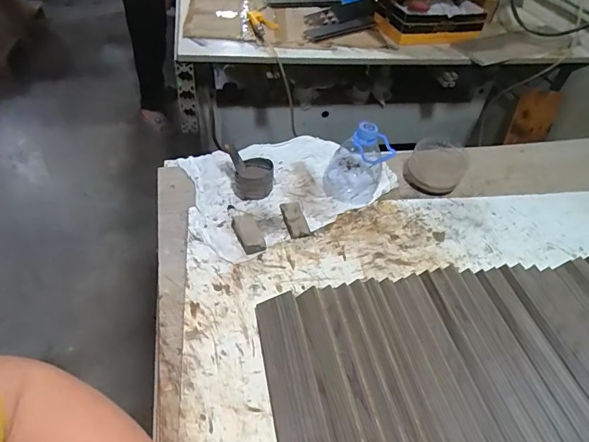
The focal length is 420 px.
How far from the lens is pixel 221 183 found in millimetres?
745

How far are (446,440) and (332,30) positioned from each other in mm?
1286

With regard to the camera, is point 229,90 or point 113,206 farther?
point 113,206

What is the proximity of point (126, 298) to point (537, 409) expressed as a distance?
1.580m

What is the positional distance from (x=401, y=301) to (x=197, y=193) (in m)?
0.387

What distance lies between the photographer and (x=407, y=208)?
74.0 cm

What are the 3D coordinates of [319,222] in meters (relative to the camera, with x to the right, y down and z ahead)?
(0.042, 0.002, 0.692)

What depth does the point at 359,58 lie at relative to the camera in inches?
50.66

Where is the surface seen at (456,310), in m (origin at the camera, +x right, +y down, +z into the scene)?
(0.210, 0.116, 0.542)

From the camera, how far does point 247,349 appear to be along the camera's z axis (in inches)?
20.45

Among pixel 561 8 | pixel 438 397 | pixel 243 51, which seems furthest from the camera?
pixel 561 8

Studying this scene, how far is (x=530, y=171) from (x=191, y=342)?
30.69 inches

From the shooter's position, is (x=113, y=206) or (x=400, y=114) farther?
(x=113, y=206)

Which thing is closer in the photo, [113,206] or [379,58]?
[379,58]

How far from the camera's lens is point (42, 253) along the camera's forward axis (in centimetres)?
187.6

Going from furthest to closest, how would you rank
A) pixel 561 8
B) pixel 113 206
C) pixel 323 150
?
pixel 113 206 > pixel 561 8 > pixel 323 150

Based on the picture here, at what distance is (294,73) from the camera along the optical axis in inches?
64.87

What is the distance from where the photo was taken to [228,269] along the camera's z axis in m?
0.606

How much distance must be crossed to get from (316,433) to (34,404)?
0.918 feet

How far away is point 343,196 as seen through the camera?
73.2 centimetres

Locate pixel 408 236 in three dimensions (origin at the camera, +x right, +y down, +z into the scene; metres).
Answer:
(0.189, 0.025, 0.690)

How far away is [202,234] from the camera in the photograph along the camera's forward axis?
65.2 centimetres

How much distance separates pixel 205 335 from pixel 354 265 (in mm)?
244
